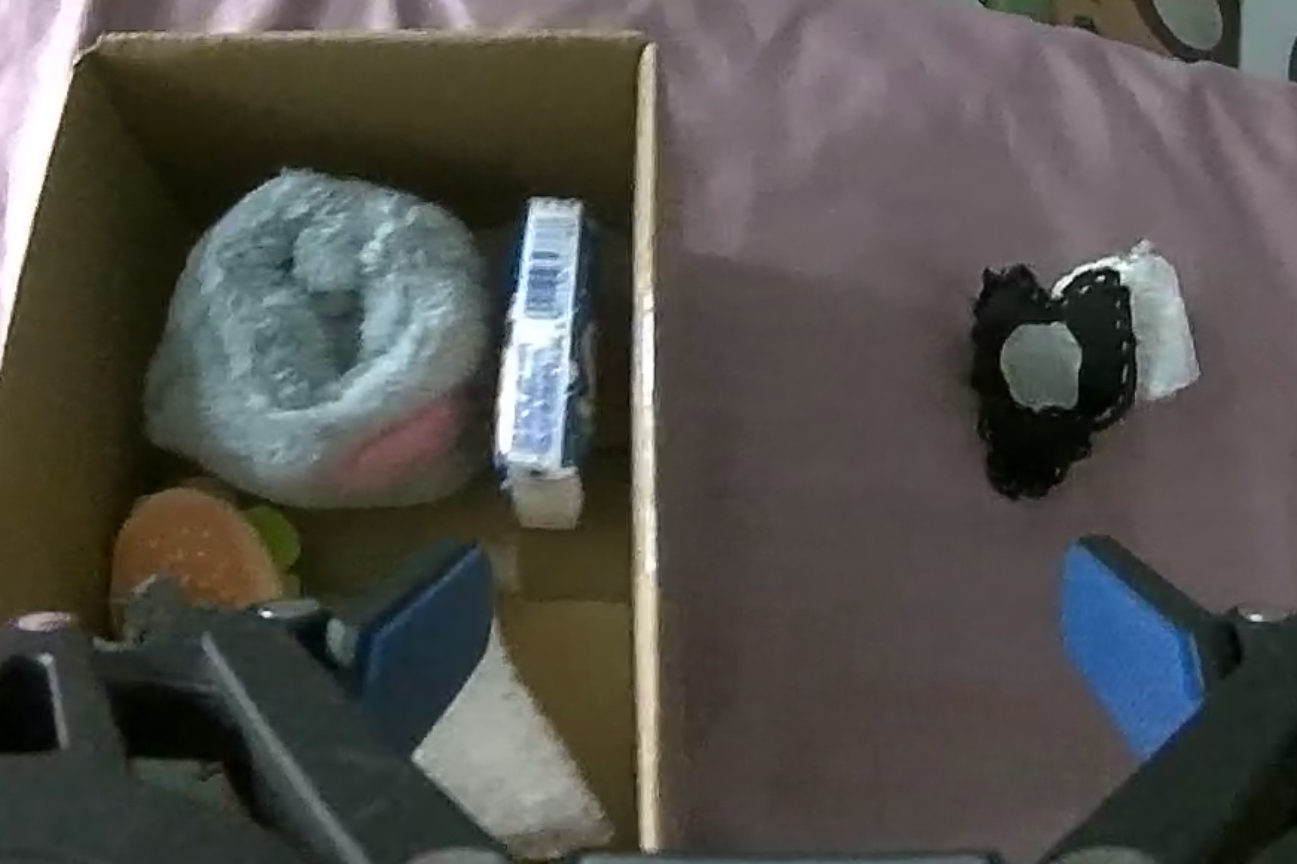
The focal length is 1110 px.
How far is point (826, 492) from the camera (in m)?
0.30
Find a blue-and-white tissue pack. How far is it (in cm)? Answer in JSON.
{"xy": [540, 356], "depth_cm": 24.1}
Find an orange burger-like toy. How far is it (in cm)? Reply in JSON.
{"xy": [173, 555], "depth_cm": 23.0}
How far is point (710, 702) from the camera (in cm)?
27.0
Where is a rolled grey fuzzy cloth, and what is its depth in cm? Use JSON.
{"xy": [314, 342], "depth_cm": 23.4}
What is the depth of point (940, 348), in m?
0.32
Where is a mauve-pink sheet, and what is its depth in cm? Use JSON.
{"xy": [1093, 130], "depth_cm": 35.5}
